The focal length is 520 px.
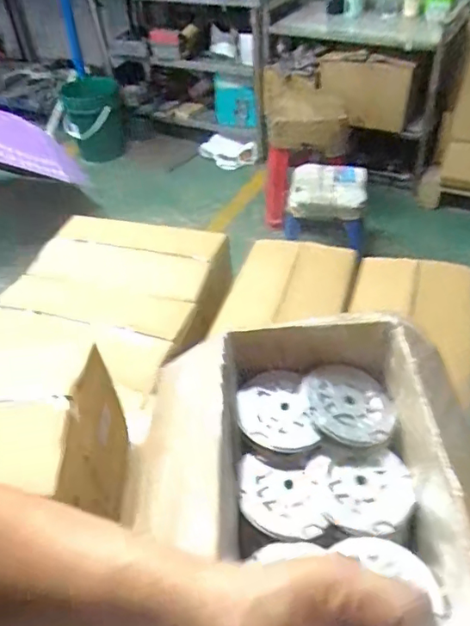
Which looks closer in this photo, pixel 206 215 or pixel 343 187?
pixel 343 187

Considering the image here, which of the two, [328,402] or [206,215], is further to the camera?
[206,215]

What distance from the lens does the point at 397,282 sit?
1.103 meters

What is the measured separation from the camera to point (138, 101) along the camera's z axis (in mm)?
2580

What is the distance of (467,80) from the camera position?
6.272ft

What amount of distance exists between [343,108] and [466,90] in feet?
1.704

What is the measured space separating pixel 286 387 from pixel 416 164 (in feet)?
5.730

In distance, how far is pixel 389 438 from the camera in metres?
0.728

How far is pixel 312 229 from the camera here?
2017mm

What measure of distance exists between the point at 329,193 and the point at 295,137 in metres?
0.298

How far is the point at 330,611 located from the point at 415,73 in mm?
2021

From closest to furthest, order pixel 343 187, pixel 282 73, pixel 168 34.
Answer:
1. pixel 343 187
2. pixel 282 73
3. pixel 168 34

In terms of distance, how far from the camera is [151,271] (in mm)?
1214

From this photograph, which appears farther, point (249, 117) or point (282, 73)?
point (249, 117)

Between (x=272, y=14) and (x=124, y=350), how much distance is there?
1.608m

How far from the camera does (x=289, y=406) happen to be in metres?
0.753

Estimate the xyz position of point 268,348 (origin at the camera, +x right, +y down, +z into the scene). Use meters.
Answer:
(0.049, 0.053, 0.767)

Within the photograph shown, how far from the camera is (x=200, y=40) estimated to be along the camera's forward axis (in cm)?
217.5

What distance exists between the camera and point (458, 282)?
3.447 ft

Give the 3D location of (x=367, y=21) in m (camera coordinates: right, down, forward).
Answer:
(0.512, -1.132, 1.978)

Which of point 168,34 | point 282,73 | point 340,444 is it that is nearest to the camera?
point 340,444

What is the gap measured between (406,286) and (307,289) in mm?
207

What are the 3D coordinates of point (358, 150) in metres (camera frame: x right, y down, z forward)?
(0.498, -0.654, 2.072)
